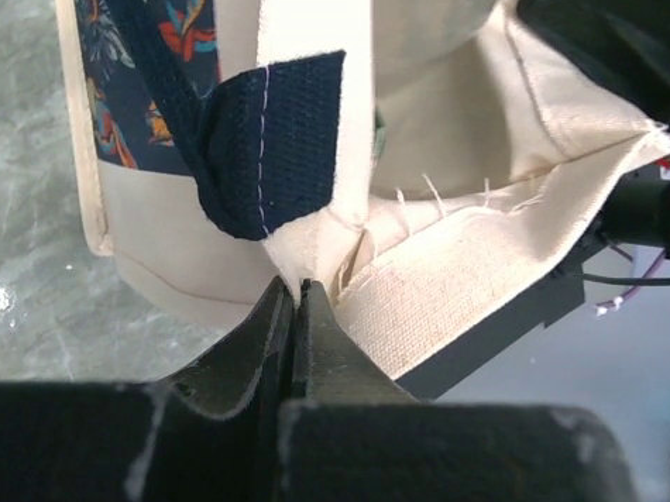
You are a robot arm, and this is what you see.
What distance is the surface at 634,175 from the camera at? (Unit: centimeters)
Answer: ~53.7 centimeters
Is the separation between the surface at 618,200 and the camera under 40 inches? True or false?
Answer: true
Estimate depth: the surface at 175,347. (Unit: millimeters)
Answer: ~324 millimeters
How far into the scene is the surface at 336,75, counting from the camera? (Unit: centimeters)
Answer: ~12.0 centimeters
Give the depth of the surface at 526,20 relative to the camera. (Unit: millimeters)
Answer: ~235 millimeters
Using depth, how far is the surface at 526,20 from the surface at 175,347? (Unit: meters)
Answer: ~0.252 meters
